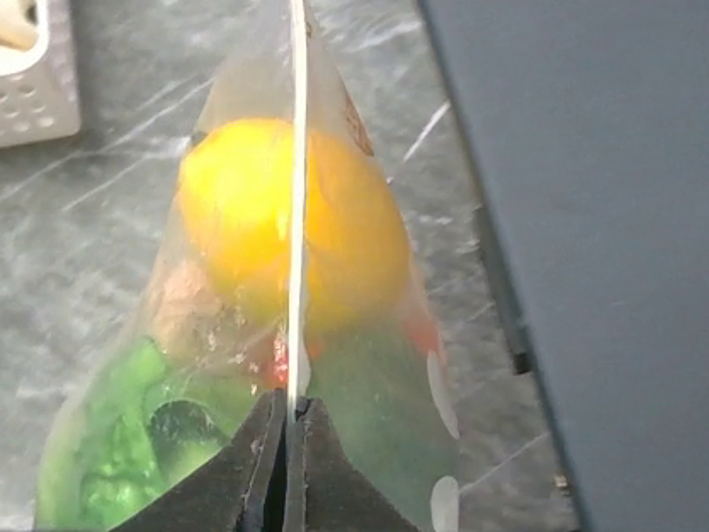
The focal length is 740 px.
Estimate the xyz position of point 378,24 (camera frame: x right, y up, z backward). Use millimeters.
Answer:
(14, 154, -486)

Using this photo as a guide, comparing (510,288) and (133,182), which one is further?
(133,182)

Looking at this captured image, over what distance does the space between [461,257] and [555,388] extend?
30.0cm

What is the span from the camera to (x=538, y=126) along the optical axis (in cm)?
14.0

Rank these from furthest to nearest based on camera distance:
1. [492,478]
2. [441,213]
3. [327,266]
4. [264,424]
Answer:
[441,213] → [492,478] → [327,266] → [264,424]

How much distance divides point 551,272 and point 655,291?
17 mm

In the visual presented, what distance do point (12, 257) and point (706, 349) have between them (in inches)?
15.25

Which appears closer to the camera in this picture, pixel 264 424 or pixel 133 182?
pixel 264 424

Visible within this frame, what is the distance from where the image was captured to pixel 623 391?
0.404 ft

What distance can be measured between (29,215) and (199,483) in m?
0.378

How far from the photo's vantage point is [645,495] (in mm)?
118

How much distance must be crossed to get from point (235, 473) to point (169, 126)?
0.384 metres

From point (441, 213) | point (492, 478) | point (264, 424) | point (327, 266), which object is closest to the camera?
point (264, 424)

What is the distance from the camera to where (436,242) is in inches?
16.81

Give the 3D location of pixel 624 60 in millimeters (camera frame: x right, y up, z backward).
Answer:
(49, 37, -140)

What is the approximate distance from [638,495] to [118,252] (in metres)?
0.353

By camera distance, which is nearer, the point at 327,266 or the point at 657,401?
the point at 657,401

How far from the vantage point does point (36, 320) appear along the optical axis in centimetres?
40.1

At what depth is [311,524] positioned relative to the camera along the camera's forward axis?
0.080m

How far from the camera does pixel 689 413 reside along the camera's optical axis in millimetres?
120

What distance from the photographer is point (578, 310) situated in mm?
129

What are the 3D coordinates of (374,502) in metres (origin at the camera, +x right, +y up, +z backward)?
(0.002, -0.029, -0.088)

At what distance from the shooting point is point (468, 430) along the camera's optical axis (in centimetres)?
38.6
